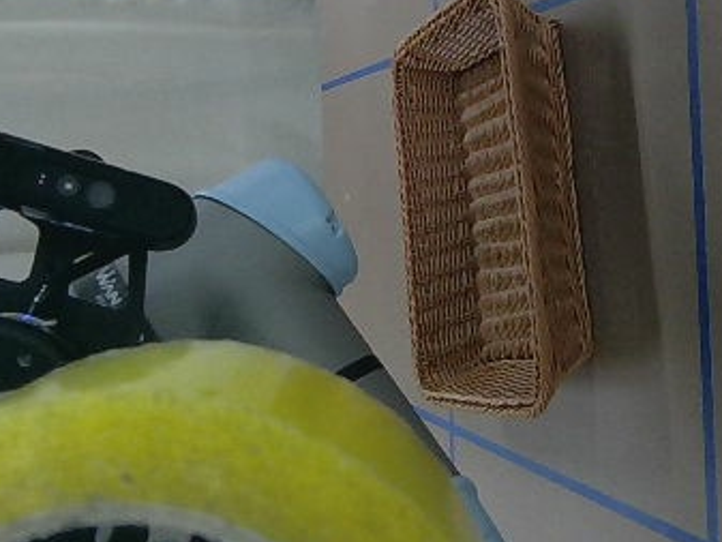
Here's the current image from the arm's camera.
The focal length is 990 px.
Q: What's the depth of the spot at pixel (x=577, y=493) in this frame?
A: It's roughly 81.5 cm from the lens.
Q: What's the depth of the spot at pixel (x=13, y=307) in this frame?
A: It's roughly 35.0 cm from the lens.
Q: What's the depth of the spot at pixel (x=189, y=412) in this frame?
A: It's roughly 10.6 cm from the lens.
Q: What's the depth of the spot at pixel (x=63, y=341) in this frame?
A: It's roughly 34.1 cm from the lens.
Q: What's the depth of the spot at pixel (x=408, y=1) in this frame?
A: It's roughly 107.9 cm from the lens.
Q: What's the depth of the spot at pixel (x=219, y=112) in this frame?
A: It's roughly 189.7 cm from the lens.
